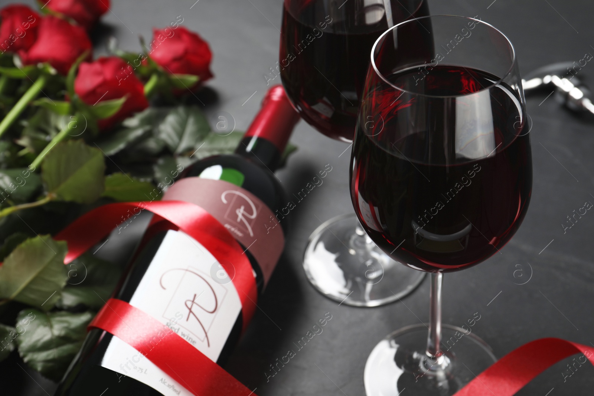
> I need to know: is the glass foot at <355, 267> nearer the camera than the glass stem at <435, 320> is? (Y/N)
N.
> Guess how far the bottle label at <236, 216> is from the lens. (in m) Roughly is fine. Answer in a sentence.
The distance between the lens and the bottle label at <236, 216> is 0.49 m.
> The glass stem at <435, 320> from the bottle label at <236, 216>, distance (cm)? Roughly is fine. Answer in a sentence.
The actual distance between the glass stem at <435, 320> and the bottle label at <236, 216> is close to 12 cm.
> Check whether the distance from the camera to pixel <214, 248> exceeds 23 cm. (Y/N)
Y.
